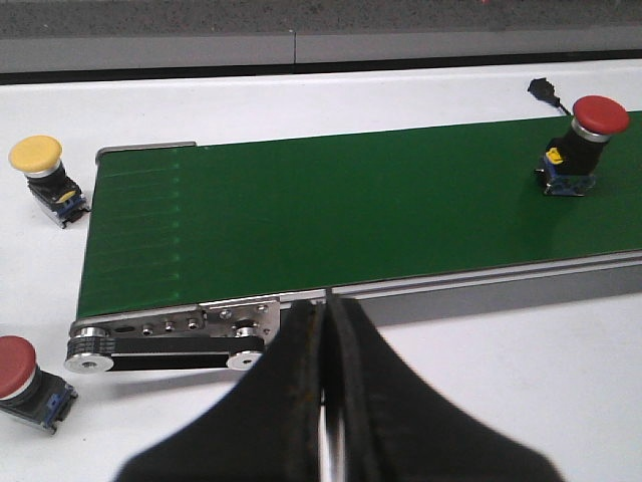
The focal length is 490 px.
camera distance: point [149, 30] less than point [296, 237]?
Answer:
Nope
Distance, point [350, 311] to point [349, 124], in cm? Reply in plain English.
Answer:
The distance is about 44.7cm.
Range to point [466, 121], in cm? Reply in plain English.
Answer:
55.2cm or so.
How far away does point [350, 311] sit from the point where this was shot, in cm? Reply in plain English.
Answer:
Depth: 11.0cm.
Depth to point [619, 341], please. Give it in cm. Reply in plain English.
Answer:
39.6cm, roughly.
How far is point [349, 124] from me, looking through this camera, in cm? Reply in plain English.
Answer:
Looks like 53.9cm.
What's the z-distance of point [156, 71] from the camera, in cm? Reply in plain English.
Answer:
About 57.0cm.
